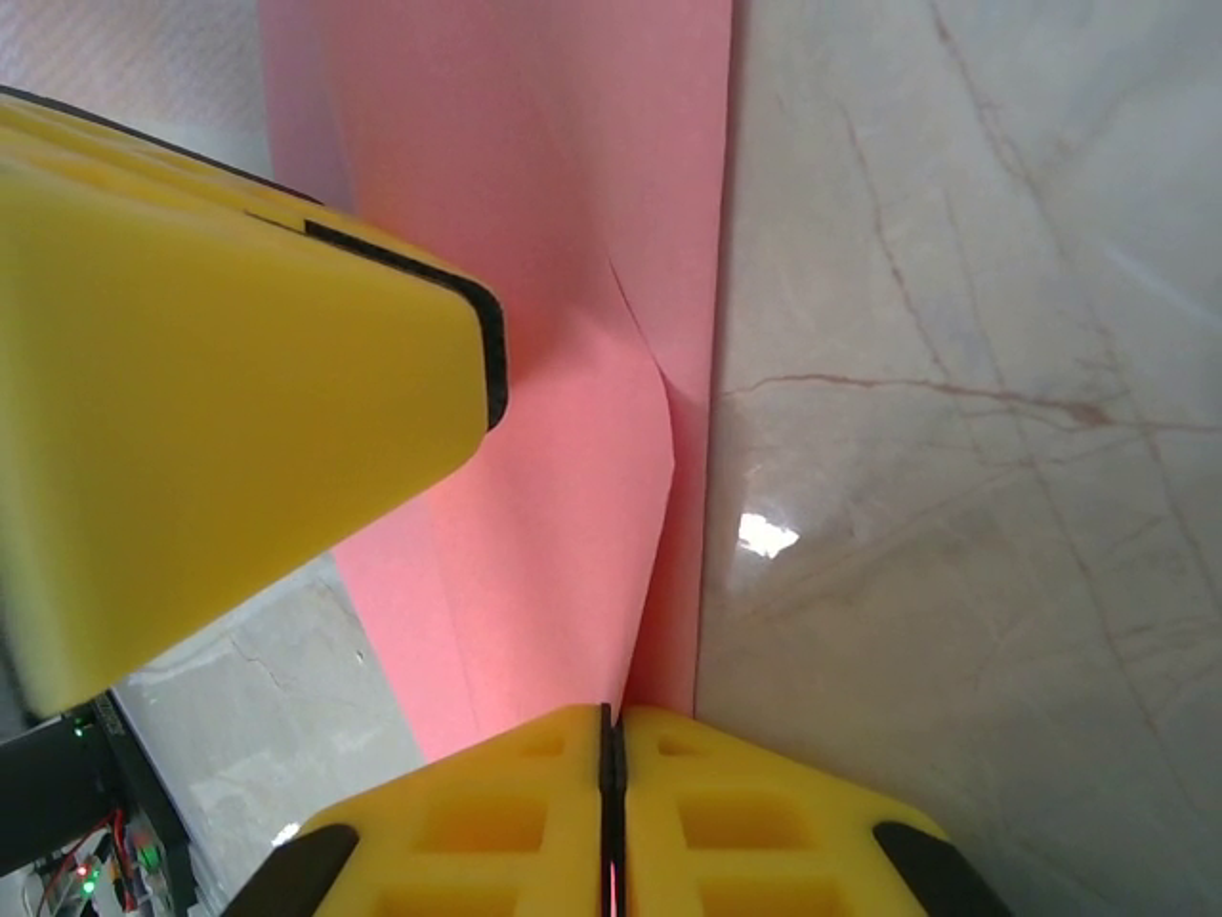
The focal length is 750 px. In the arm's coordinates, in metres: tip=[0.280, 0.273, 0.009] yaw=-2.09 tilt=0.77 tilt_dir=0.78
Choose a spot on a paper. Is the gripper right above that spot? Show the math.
Paper: at (556, 230)
Going straight down, the gripper lands at: (628, 734)
Offset right in the image ≈ -0.009 m
Offset up in the image ≈ 0.060 m
Image right, in the arm's axes = (cos(yaw), sin(yaw)) = (cos(-2.09), sin(-2.09)) = (-0.496, -0.868)
Image up, in the arm's axes = (-sin(yaw), cos(yaw)) = (0.868, -0.496)
Move = offset right · image right + offset up · image up = -0.009 · (-0.496, -0.868) + 0.060 · (0.868, -0.496) = (0.057, -0.022) m
Target = tip + move = (0.280, 0.273) + (0.057, -0.022) = (0.337, 0.251) m
Distance to move = √(0.057² + (-0.022)²) = 0.061 m
Lined up (within 0.02 m)? 0.061 ≥ 0.02, so no
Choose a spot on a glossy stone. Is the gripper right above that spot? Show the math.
Glossy stone: at (955, 480)
Going straight down, the gripper lands at: (628, 734)
Offset right in the image ≈ 0.036 m
Offset up in the image ≈ 0.040 m
Image right, in the arm's axes = (cos(yaw), sin(yaw)) = (cos(-2.09), sin(-2.09)) = (-0.496, -0.868)
Image up, in the arm's axes = (-sin(yaw), cos(yaw)) = (0.868, -0.496)
Move = offset right · image right + offset up · image up = 0.036 · (-0.496, -0.868) + 0.040 · (0.868, -0.496) = (0.017, -0.051) m
Target = tip + move = (0.280, 0.273) + (0.017, -0.051) = (0.297, 0.222) m
Distance to move = √(0.017² + (-0.051)²) = 0.054 m
Lined up (within 0.02 m)? 0.054 ≥ 0.02, so no
